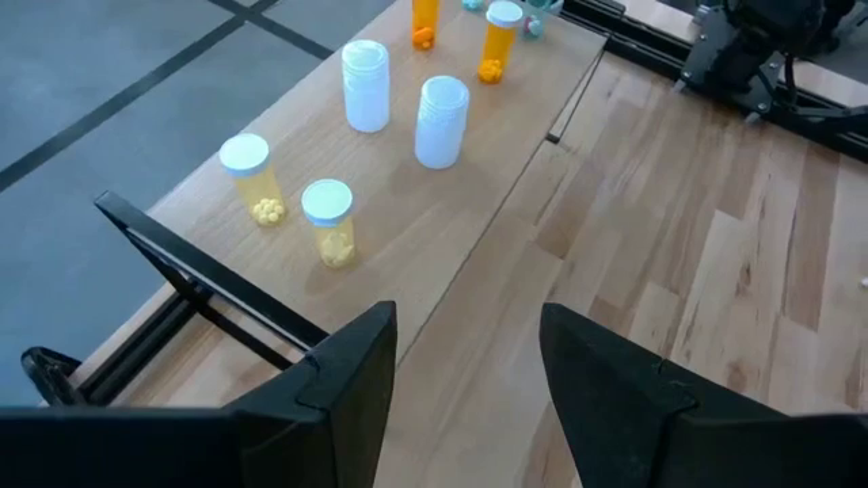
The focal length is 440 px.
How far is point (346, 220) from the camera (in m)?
0.243
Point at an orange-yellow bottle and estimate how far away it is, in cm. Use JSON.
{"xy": [423, 42], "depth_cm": 39.5}
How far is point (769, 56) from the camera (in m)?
0.572
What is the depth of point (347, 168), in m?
0.321
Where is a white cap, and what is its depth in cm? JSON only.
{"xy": [327, 197], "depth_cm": 23.5}
